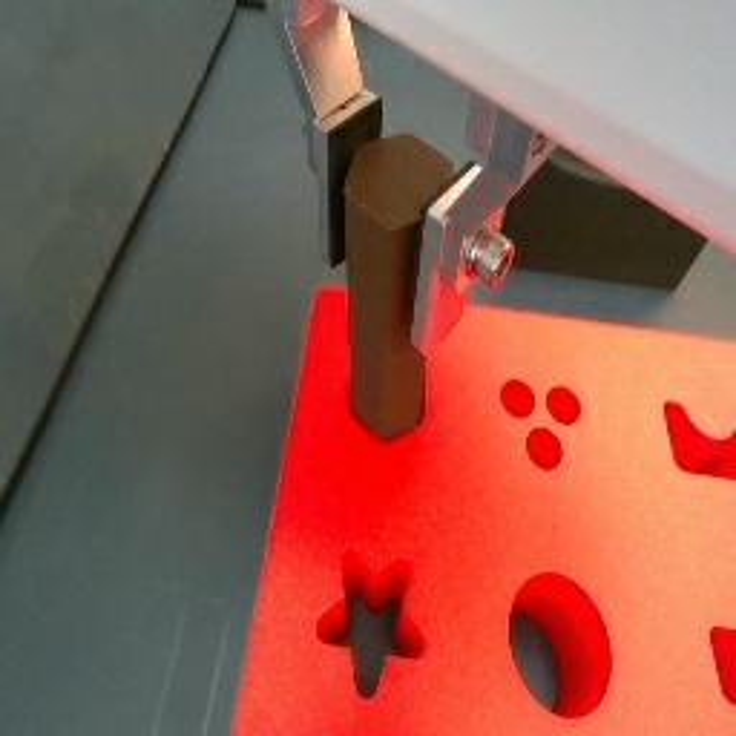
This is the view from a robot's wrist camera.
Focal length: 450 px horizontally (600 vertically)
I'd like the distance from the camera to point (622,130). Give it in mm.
The camera is 62mm from point (622,130).
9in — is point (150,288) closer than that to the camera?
No.
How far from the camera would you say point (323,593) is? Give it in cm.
I'd estimate 16.7cm.
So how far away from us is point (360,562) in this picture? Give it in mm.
Depth: 175mm.
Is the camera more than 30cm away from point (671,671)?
No.
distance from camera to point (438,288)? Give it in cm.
Close to 12.2cm.
